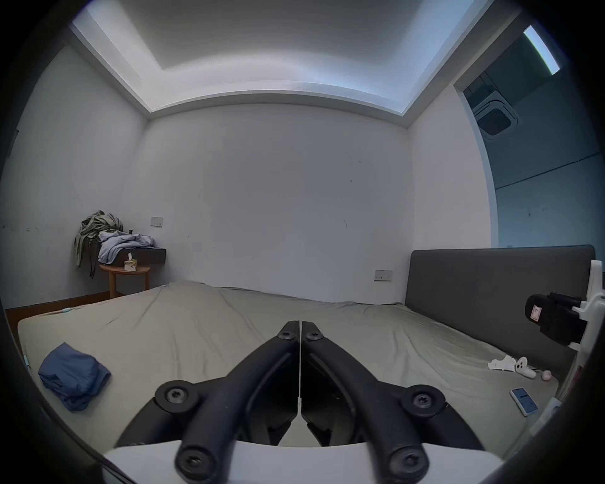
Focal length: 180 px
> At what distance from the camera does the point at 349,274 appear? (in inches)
It's about 57 inches away.
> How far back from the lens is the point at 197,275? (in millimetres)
Roughly 1412 millimetres.
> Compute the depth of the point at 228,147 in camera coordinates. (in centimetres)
It's roughly 146 centimetres from the lens.
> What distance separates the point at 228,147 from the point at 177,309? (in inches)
Just about 57 inches.
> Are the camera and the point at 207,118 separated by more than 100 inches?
no
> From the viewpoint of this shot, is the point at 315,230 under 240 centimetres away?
yes
